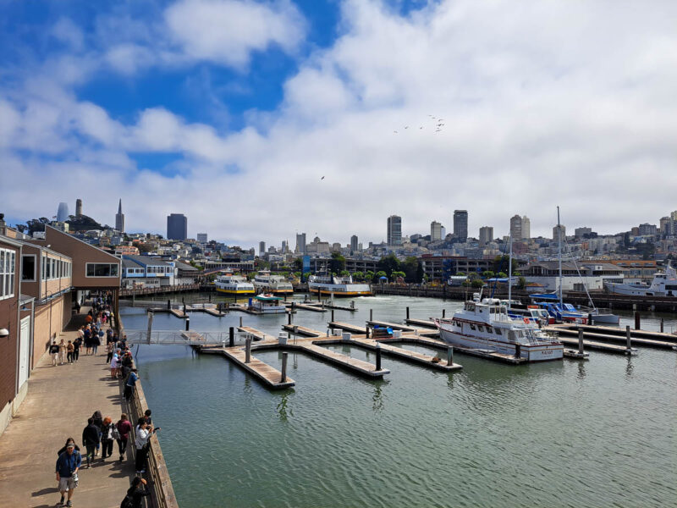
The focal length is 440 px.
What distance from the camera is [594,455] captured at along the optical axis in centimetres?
1719

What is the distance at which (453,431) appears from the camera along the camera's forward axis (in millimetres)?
19547

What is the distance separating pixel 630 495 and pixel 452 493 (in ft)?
19.2

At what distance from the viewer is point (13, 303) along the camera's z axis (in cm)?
1553

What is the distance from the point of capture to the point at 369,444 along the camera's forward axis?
1795 centimetres

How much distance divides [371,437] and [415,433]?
198 cm

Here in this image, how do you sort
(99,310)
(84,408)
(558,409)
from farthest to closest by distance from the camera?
(99,310) > (558,409) > (84,408)

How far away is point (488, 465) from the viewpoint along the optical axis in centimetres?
1636

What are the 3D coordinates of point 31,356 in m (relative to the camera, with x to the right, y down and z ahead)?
(-14.90, 4.95, 21.20)

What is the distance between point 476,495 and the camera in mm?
14312

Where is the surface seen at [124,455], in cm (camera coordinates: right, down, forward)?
(-662, 623, 1353)

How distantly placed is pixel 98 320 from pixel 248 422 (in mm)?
26734

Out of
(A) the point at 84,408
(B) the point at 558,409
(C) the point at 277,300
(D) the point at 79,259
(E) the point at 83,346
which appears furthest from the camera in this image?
(C) the point at 277,300

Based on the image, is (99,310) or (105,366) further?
(99,310)

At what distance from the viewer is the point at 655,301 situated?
7412 cm

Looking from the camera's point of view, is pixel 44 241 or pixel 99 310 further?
pixel 99 310

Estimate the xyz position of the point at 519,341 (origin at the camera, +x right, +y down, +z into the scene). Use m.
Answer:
(14.24, 6.90, 34.41)

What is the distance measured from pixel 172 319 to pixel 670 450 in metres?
57.0

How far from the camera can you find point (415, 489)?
1462 centimetres

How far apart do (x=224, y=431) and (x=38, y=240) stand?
24676mm

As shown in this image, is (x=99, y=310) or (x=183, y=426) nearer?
(x=183, y=426)

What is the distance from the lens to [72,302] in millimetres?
45469

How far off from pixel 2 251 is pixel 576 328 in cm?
5121
